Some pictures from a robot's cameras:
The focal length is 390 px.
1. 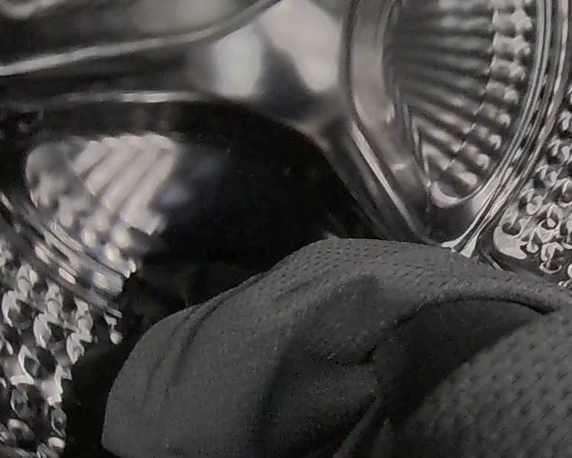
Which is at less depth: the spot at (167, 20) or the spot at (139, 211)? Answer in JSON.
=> {"answer": "spot at (167, 20)"}
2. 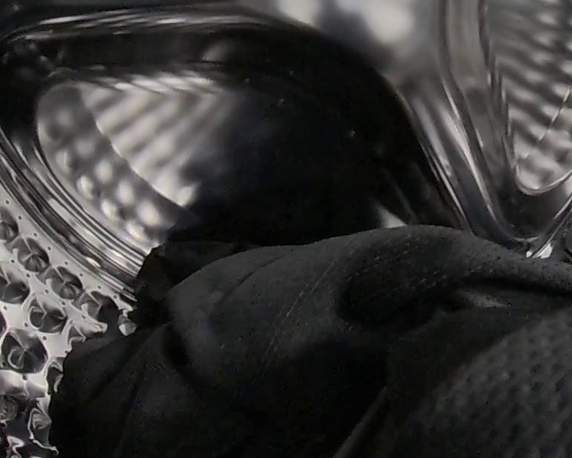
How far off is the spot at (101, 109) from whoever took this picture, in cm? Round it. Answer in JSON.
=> {"answer_cm": 23}
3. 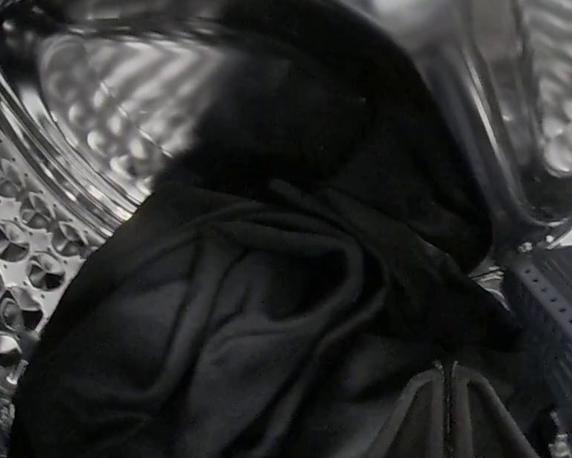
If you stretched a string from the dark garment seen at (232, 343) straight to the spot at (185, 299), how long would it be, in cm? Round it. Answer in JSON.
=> {"answer_cm": 3}
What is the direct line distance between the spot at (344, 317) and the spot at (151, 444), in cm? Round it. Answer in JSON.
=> {"answer_cm": 9}
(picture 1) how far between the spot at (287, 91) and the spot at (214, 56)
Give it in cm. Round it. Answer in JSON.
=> {"answer_cm": 5}
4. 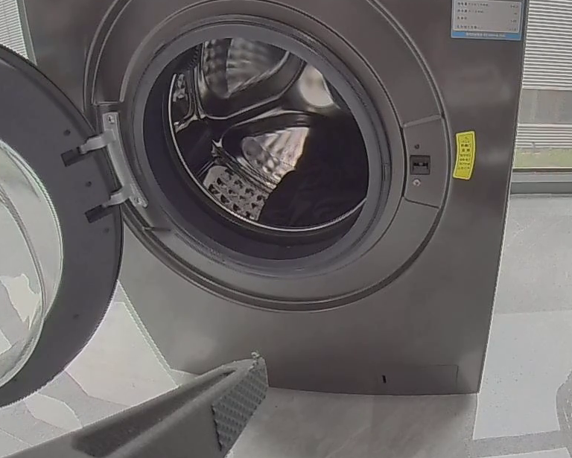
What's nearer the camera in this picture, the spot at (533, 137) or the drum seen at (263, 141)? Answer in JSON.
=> {"answer": "drum seen at (263, 141)"}
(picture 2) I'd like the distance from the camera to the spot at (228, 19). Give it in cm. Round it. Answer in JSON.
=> {"answer_cm": 19}
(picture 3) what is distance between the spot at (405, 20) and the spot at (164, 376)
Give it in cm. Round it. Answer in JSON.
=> {"answer_cm": 18}
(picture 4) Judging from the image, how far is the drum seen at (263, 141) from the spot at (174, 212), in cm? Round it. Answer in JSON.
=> {"answer_cm": 29}
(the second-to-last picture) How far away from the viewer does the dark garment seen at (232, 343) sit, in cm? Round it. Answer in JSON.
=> {"answer_cm": 15}
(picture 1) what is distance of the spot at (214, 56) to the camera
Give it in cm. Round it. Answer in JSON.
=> {"answer_cm": 24}
